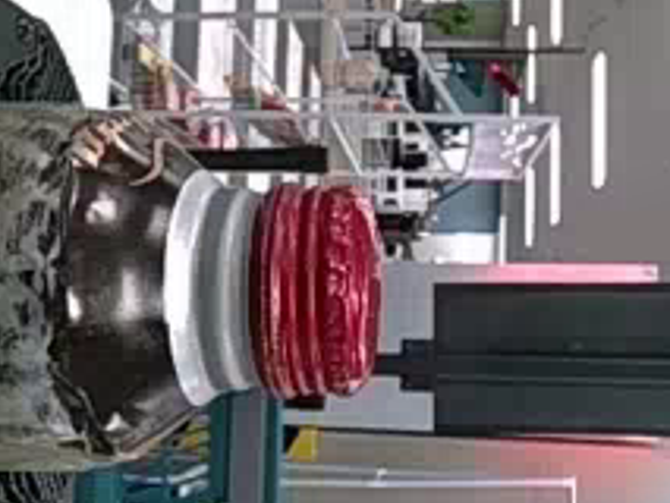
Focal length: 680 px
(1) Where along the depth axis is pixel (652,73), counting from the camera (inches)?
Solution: It's about 199.2 in away.
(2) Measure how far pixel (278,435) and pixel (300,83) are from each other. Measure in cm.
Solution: It comes to 534.0 cm.
